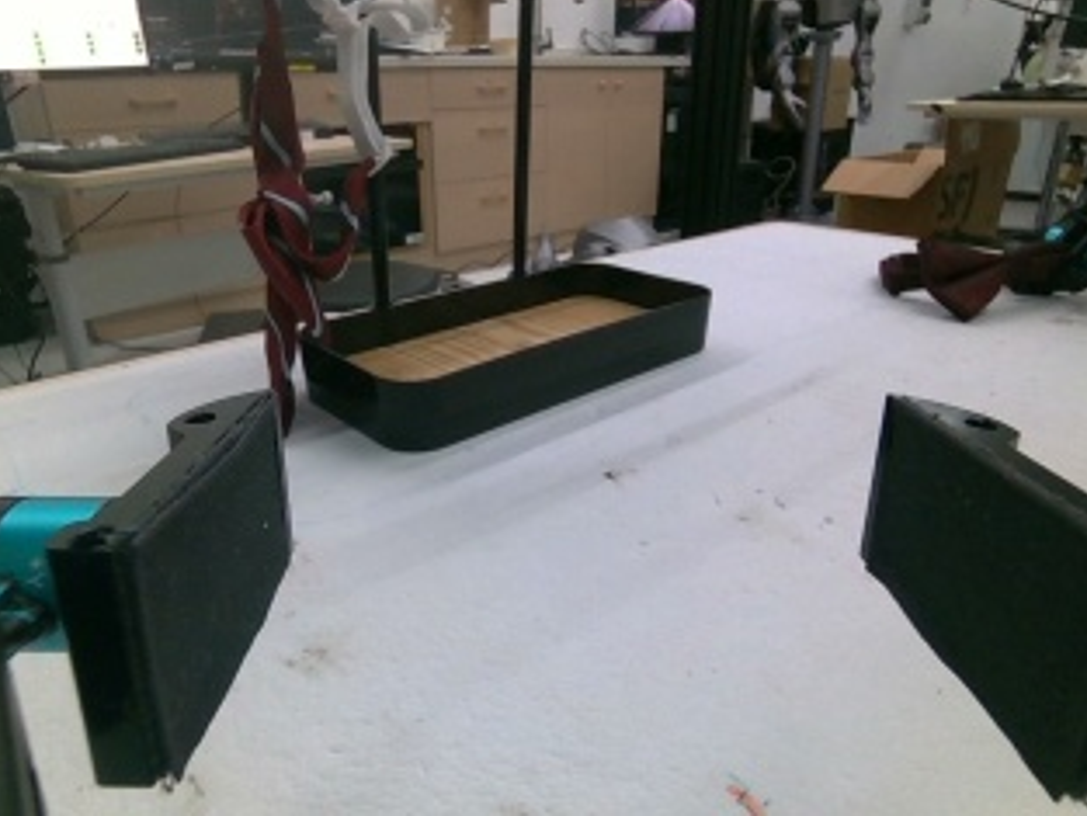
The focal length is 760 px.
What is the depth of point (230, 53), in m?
1.747
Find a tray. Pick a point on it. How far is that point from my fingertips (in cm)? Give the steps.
Where the fingertips would meet: pixel (568, 449), depth ≈ 11.4 cm
Tray: pixel (425, 390), depth ≈ 28.8 cm
Ahead = object depth - fingertip depth = 28.8 - 11.4 = 17.4 cm
Right of the fingertips ≈ -4.0 cm
Down from the fingertips ≈ -1.1 cm
Total distance = √(ahead² + right² + down²) = √(17.4² + (-4.0)² + (-1.1)²) = 17.9 cm
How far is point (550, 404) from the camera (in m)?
0.335
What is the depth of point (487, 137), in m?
2.940
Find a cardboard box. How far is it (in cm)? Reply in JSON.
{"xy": [918, 192], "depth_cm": 204.1}
